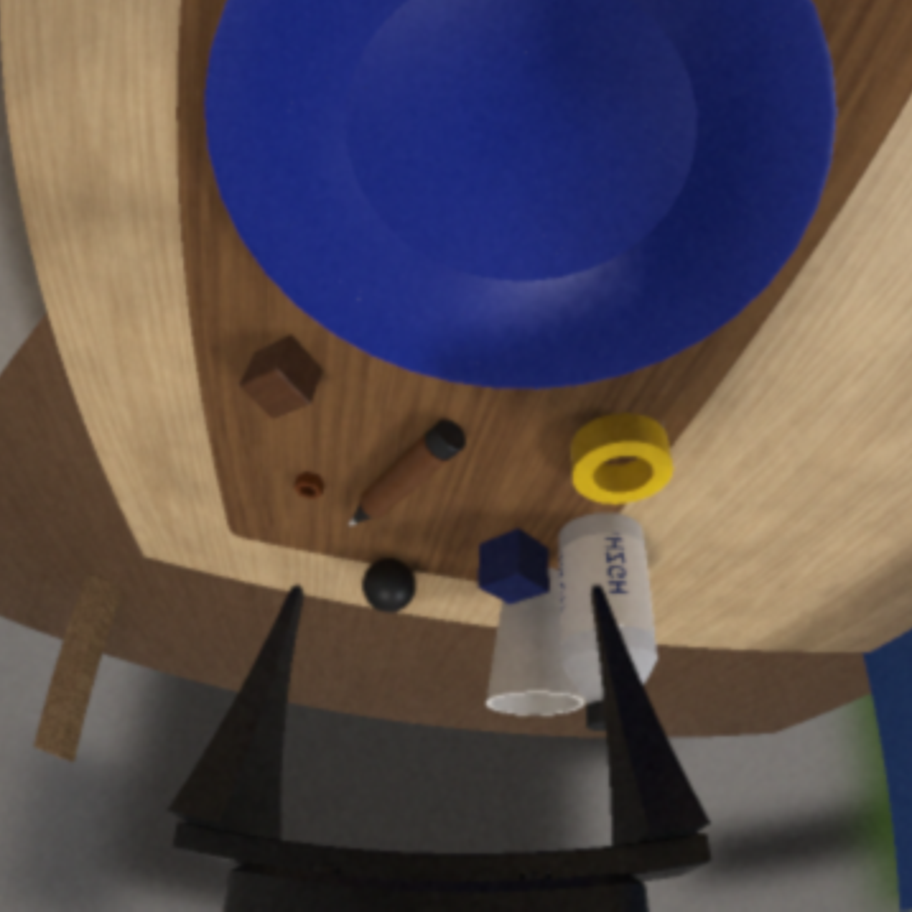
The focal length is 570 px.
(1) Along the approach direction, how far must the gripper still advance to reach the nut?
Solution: 156 mm
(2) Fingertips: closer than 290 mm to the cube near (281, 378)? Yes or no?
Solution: yes
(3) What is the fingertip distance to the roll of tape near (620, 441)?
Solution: 157 mm
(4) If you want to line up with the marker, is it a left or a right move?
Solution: left
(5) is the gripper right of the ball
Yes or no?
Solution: yes
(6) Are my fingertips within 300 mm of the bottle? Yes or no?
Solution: yes
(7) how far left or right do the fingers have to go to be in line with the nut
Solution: left: 94 mm
